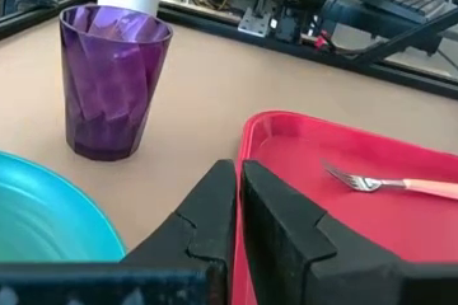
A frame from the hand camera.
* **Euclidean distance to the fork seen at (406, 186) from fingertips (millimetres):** 376
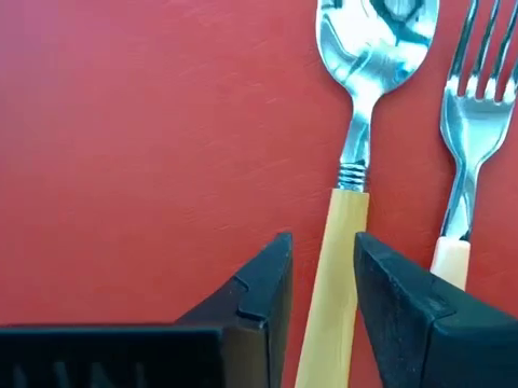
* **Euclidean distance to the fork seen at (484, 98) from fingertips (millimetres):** 81
